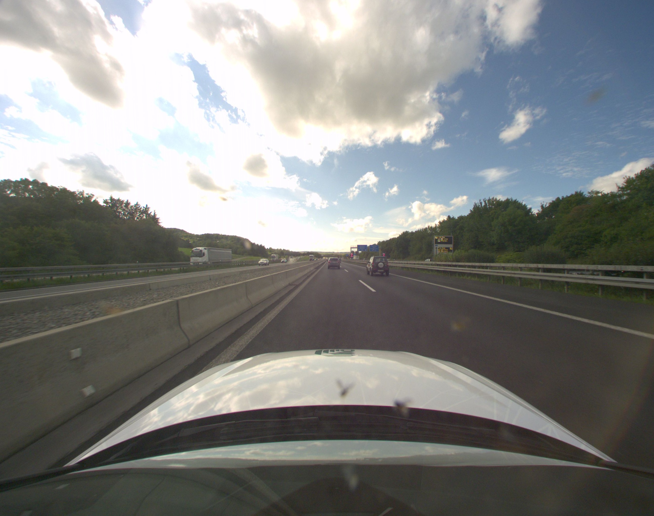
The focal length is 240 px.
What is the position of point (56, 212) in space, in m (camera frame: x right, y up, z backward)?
(-59.02, 9.35, -52.50)

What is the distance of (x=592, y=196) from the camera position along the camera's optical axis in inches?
1610

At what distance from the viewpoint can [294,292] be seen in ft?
37.3

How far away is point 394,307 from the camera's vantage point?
7.55 m

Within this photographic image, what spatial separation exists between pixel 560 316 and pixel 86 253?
226ft

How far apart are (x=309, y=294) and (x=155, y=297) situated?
5804 mm

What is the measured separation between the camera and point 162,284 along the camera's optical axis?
7678 millimetres

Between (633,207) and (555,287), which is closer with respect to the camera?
(555,287)

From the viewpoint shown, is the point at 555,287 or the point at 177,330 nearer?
the point at 177,330

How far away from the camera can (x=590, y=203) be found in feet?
130

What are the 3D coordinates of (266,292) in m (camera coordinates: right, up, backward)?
(-2.65, -1.43, -9.97)

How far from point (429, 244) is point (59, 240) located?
81118 millimetres

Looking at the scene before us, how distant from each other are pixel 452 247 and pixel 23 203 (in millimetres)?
95139

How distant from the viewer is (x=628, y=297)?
27.4 feet

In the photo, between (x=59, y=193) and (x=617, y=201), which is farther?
(x=59, y=193)

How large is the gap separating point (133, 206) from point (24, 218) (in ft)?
124

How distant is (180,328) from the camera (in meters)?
4.39

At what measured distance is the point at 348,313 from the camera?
270 inches

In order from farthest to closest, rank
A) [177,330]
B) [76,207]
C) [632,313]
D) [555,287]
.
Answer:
[76,207] → [555,287] → [632,313] → [177,330]

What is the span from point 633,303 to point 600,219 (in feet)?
118

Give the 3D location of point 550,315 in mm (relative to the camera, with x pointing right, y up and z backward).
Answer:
(5497, -1461, -6157)

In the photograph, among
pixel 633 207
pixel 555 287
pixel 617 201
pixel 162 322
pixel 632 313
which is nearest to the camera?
pixel 162 322

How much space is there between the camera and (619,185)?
3298 centimetres
